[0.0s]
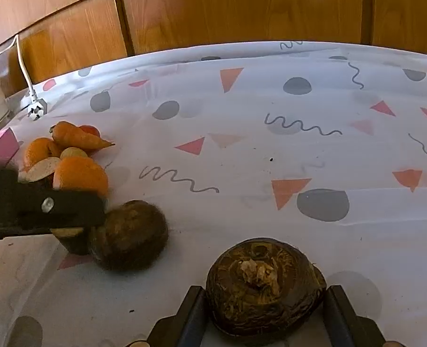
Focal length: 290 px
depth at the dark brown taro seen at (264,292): 9.4 cm.
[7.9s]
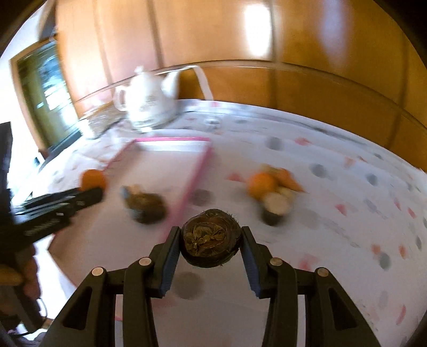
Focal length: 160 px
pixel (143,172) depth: 28.1 cm.
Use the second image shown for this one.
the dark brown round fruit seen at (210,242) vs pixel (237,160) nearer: The dark brown round fruit seen at (210,242).
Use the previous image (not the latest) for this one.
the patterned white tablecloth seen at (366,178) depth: 16.7 cm.
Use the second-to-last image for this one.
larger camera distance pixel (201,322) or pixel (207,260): Pixel (207,260).
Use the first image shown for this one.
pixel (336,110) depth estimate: 24.6 cm.
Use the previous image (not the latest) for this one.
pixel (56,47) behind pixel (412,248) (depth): 35.3 cm.
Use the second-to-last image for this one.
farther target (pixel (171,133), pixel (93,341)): Pixel (171,133).
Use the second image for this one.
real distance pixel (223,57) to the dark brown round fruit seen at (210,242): 46.5 cm.
